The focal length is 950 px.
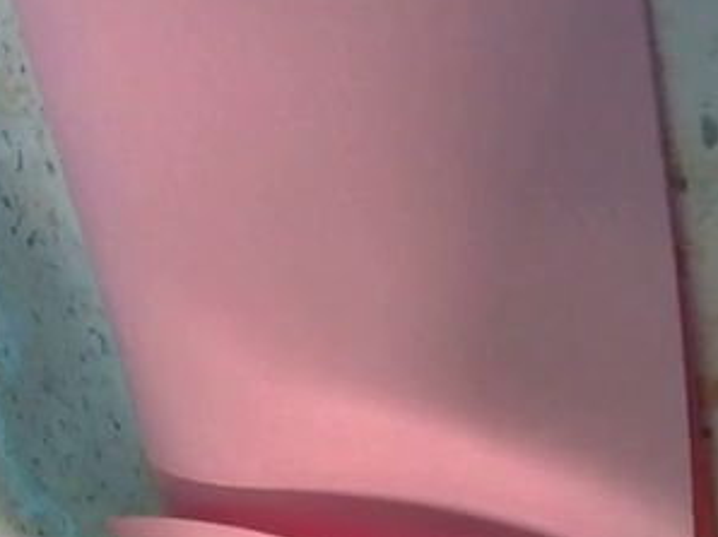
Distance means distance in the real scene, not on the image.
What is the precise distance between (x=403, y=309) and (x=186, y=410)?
0.167 ft

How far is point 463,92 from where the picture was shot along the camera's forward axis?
0.090 meters

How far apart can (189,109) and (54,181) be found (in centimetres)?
3.9

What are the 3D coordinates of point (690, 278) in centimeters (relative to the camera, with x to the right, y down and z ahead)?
(2.8, 0.1, 8.0)

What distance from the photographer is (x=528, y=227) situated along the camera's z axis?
90 mm

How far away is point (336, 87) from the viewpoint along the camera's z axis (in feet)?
0.334

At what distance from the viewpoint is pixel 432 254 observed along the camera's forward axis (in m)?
0.099

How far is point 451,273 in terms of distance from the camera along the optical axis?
0.098 metres

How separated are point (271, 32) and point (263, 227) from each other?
2.4 centimetres

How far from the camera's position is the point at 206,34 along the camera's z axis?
4.49 inches

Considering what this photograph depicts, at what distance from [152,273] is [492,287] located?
60mm

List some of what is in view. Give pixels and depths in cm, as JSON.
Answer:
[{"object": "sheet", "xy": [365, 176], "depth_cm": 10.3}]

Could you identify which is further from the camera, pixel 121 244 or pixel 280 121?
pixel 121 244

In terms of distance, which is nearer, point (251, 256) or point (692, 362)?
point (692, 362)

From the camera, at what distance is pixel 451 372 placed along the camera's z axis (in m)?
0.102

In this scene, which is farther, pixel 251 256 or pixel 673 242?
pixel 251 256

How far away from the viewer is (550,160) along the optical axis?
0.086 meters

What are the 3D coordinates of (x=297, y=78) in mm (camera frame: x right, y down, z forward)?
(-7, -21, 105)
